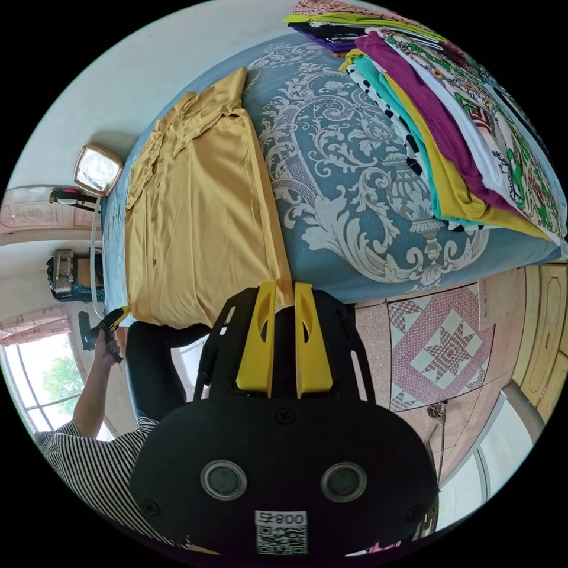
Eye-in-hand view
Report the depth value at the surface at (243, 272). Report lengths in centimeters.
About 26.9 centimeters
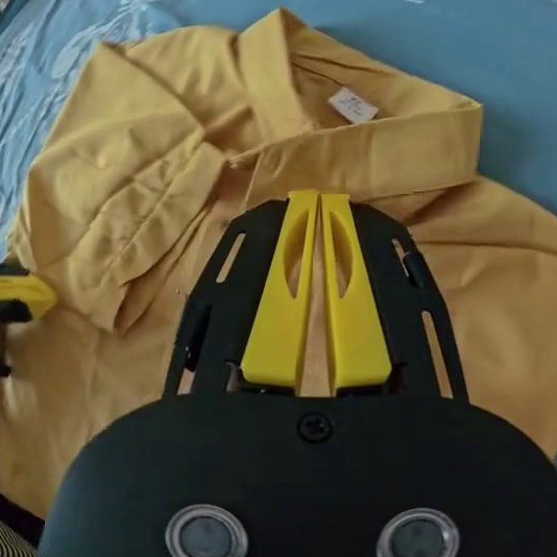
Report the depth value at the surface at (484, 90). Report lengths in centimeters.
About 22.1 centimeters
